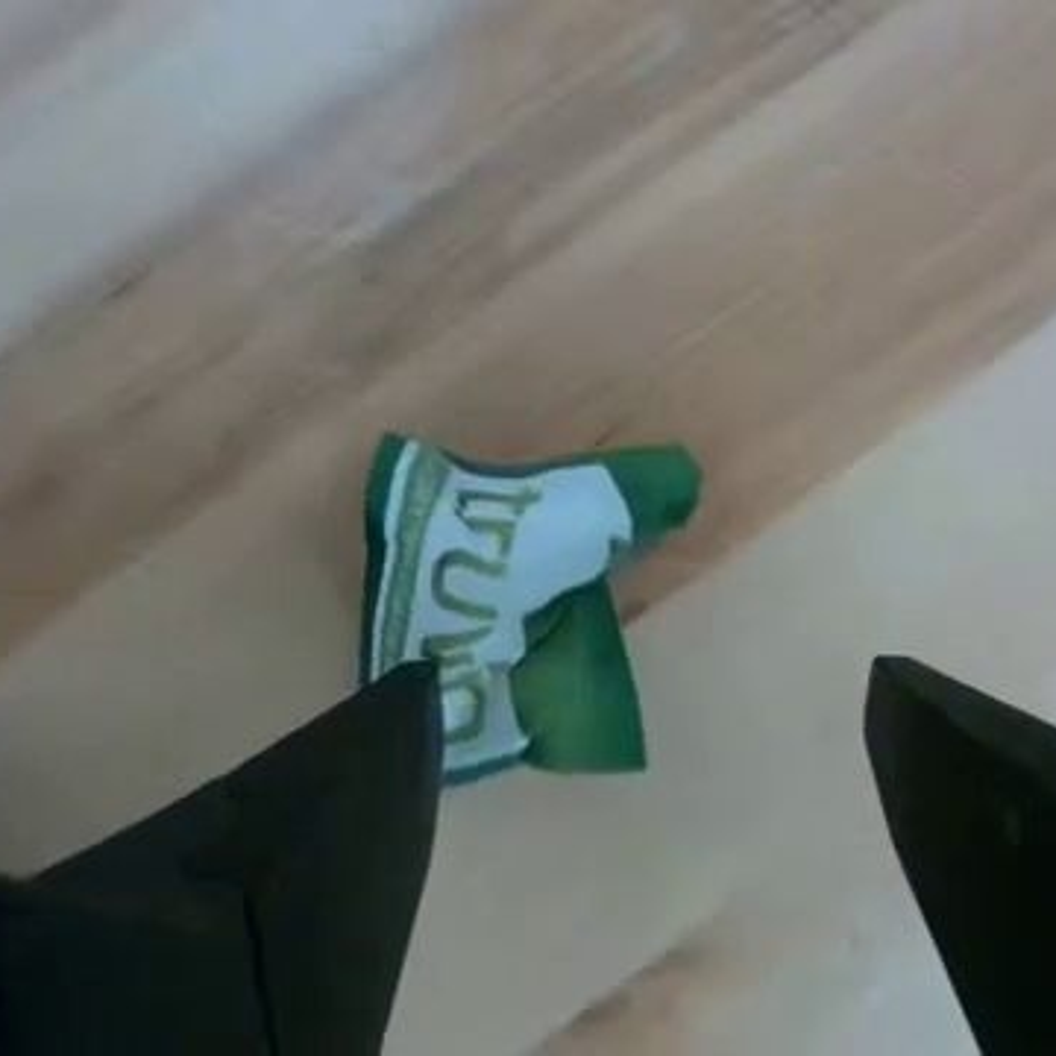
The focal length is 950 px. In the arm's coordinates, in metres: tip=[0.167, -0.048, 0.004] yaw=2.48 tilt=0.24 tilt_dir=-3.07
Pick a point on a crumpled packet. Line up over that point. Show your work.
Crumpled packet: at (508, 602)
Going straight down, the gripper lands at: (619, 642)
Offset right in the picture ≈ -0.016 m
Offset up in the picture ≈ 0.007 m
Picture right, in the arm's axes = (cos(yaw), sin(yaw)) = (cos(2.48), sin(2.48)) = (-0.789, 0.614)
Picture up, in the arm's axes = (-sin(yaw), cos(yaw)) = (-0.614, -0.789)
Move = offset right · picture right + offset up · picture up = -0.016 · (-0.789, 0.614) + 0.007 · (-0.614, -0.789) = (0.008, -0.015) m
Goal = tip + move = (0.167, -0.048) + (0.008, -0.015) = (0.175, -0.063) m
Distance to move = √(0.008² + (-0.015)²) = 0.017 m
Lined up already (within 0.02 m)? 0.017 < 0.02, so yes
